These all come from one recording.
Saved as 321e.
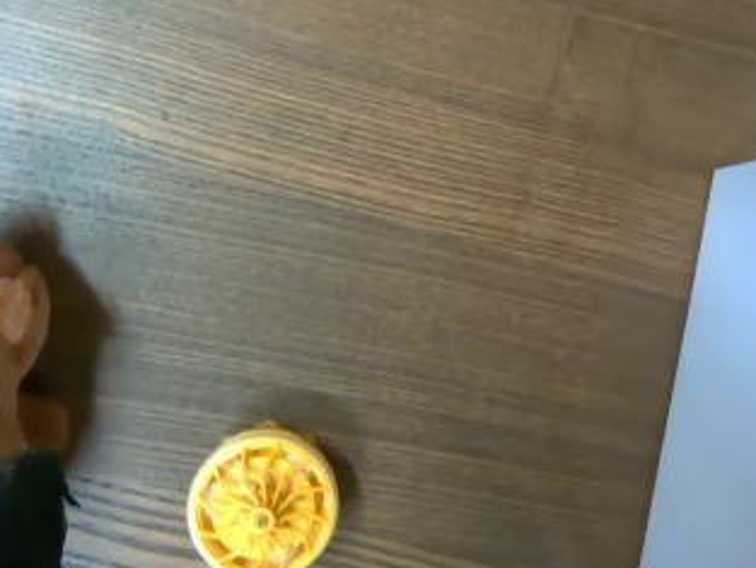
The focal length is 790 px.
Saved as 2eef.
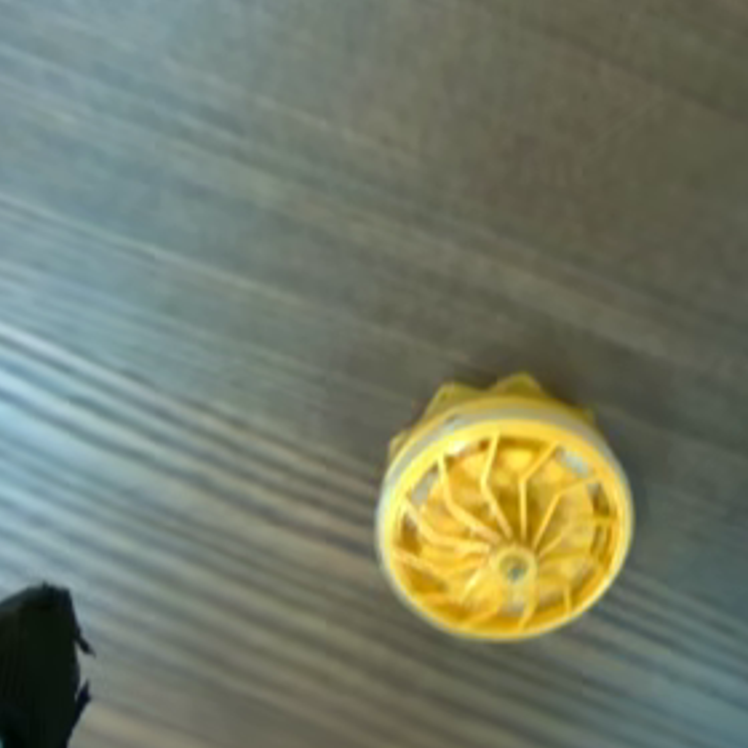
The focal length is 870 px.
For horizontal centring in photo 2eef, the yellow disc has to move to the left.
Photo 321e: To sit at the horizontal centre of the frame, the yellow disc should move right.
